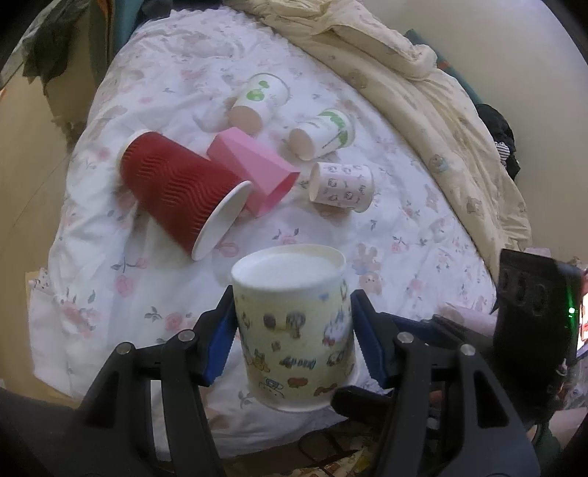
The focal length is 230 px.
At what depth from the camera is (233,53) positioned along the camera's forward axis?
347mm

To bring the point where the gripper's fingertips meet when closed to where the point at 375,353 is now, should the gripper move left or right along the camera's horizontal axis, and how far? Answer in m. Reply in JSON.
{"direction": "right", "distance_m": 0.030}

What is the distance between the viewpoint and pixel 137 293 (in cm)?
16.9

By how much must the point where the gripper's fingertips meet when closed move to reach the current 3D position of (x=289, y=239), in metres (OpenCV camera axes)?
(-0.008, -0.031, 0.140)

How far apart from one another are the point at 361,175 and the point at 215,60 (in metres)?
0.361

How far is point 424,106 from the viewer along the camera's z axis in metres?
0.500

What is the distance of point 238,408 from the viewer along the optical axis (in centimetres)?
16.4

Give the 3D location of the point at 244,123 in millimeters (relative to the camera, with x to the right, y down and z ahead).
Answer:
(-69, -152, 275)

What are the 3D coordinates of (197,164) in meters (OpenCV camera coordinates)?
(-0.081, -0.059, 0.169)

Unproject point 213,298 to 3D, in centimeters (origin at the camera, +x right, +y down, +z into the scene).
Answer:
(-7.9, 6.1, 20.4)

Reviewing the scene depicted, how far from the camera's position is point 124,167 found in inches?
6.26

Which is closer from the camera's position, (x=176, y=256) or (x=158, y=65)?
(x=176, y=256)

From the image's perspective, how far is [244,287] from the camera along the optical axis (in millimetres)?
87

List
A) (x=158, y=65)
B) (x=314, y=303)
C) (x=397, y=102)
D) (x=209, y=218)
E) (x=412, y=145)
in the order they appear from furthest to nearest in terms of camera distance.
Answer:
1. (x=412, y=145)
2. (x=397, y=102)
3. (x=158, y=65)
4. (x=209, y=218)
5. (x=314, y=303)

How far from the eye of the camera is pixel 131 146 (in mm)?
156

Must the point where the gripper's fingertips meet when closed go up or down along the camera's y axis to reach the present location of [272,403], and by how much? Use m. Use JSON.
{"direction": "down", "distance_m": 0.045}

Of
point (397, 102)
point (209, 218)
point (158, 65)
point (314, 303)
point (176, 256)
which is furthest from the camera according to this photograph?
point (397, 102)

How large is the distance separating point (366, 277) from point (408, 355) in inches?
9.46

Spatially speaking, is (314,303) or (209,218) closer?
(314,303)

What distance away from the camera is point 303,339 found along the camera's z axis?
0.082m

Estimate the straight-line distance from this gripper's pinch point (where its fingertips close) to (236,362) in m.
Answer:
0.119

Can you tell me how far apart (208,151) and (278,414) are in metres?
0.290

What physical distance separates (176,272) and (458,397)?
227 millimetres

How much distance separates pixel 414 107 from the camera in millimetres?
456

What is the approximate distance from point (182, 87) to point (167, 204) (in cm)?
24.8

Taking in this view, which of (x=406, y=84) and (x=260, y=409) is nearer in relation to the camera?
(x=260, y=409)

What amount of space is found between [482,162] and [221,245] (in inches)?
31.77
